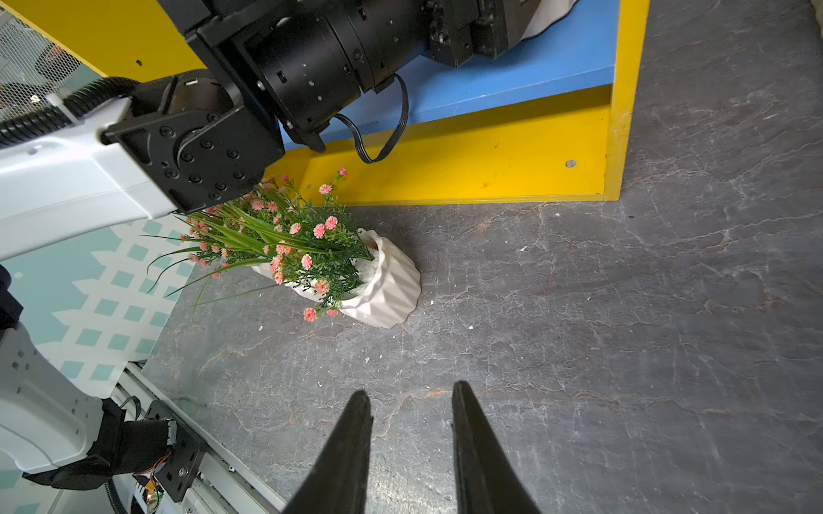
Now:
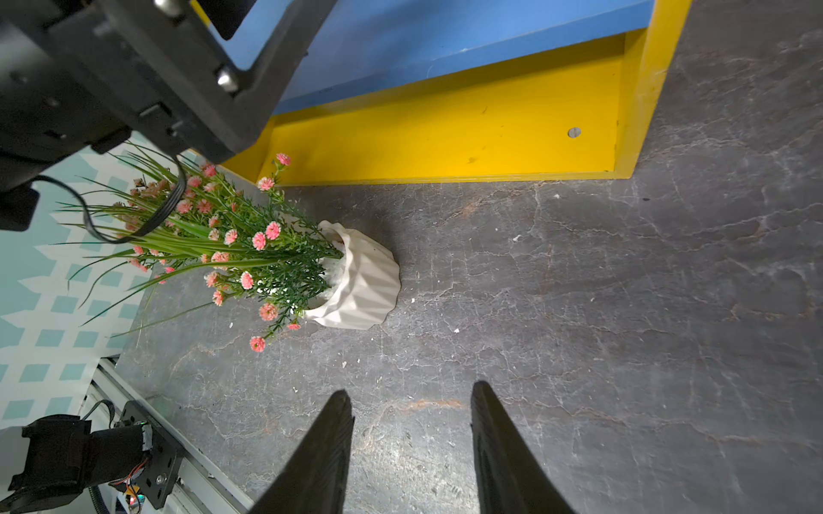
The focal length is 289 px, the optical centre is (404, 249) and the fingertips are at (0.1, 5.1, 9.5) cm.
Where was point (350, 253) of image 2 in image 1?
[383, 253]
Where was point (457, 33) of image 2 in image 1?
[477, 84]
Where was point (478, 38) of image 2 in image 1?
[493, 88]
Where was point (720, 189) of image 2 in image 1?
[691, 208]
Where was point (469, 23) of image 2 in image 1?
[486, 77]
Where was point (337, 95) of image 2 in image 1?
[382, 127]
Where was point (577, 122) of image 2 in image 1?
[573, 155]
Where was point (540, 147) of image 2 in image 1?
[542, 175]
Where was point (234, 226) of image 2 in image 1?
[296, 222]
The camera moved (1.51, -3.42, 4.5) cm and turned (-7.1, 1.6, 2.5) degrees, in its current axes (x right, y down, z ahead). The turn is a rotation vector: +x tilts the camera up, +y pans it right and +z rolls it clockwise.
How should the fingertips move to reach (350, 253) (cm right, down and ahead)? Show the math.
In image 1: (383, 253)
Lens distortion: small
Without the rotation = (383, 253) rotated by (7.1, -1.6, -2.5) degrees = (374, 218)
Shift in y = 218 - 253 = -35 px
Pixels from centre = 218 - 249 = -31 px
Depth = (focal length · move down - pixels from centre · move ahead) / shift = (289 · (-3.42) - (-31) · 4.5) / (-35) = (-988.38 - (-139.5)) / (-35) = -848.88 / (-35) = 24.3 cm
Right of the camera = (x - centre x) · depth / focal length = (350 - 404) · 24.3 / 289 = -4.5 cm
Down from the camera = (y - centre y) · depth / focal length = (253 - 249) · 24.3 / 289 = 0.3 cm
From the fingertips = (right, down, depth) - fingertips = (-4.5, 0.3, 24.3) - (0.1, 5.1, 9.5) = (-4.6, -4.8, 14.8) cm
Between the fingers? no
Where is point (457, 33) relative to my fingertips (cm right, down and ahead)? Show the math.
In image 1: (477, 84)
Lens distortion: small
Without the rotation = (477, 84) rotated by (7.1, -1.6, -2.5) degrees = (466, 31)
Shift in x = 466 - 457 = 9 px, too small to triangulate
Depth by eye ≈ 16.6 cm
Right of the camera ≈ 3.0 cm
Down from the camera ≈ -11.6 cm
From the fingertips = (right, down, depth) - fingertips = (3.0, -11.6, 16.6) - (0.1, 5.1, 9.5) = (2.9, -16.7, 7.1) cm
Between the fingers? no
